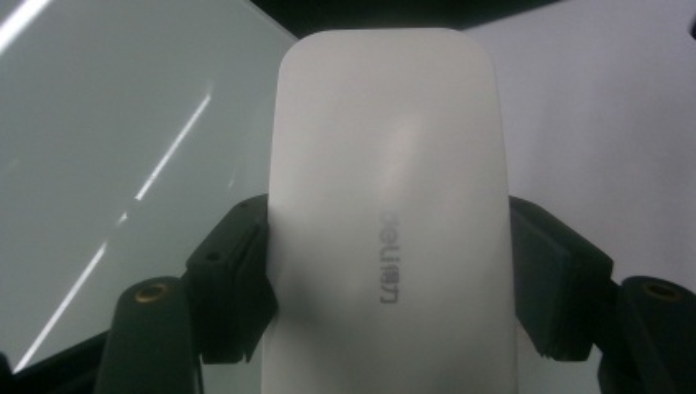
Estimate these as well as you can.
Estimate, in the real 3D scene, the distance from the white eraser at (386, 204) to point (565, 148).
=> about 250 mm
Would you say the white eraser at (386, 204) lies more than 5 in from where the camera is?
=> no
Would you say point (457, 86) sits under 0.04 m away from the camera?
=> no
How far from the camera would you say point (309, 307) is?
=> about 79 mm
